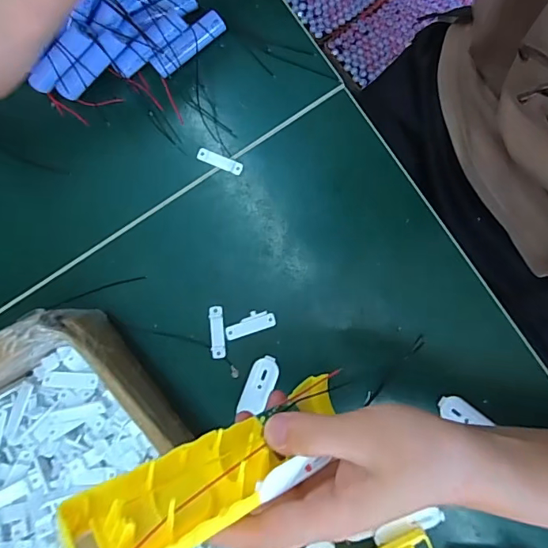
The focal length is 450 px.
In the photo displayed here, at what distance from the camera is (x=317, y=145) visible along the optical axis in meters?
0.34

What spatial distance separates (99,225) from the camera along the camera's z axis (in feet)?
1.18

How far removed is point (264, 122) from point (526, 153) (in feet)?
0.69

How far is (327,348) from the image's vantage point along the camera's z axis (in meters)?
0.36

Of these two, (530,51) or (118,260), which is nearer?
(530,51)

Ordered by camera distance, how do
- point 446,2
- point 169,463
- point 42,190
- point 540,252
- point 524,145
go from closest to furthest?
point 169,463 < point 524,145 < point 42,190 < point 540,252 < point 446,2

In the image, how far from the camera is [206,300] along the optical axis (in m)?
0.36

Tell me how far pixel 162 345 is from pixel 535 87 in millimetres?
324

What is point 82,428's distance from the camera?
0.33 metres

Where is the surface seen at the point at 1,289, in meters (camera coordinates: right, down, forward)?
(-0.208, 0.007, 0.368)

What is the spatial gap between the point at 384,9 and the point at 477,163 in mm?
749

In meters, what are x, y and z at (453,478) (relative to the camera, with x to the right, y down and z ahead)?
(0.090, 0.097, 0.243)

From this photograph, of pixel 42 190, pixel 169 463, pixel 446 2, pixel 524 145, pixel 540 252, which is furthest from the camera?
pixel 446 2

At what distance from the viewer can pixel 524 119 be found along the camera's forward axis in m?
0.31

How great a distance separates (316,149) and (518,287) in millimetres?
242

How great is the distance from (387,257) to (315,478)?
0.533 feet

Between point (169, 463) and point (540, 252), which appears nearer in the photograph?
point (169, 463)

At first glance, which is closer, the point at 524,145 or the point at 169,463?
the point at 169,463

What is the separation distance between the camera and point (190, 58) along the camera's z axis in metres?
0.34

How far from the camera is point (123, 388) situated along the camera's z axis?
11.85 inches

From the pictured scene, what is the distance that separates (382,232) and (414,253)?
0.096 ft

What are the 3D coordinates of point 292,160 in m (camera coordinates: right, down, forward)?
(0.016, -0.093, 0.346)

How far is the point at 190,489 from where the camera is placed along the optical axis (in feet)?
0.79
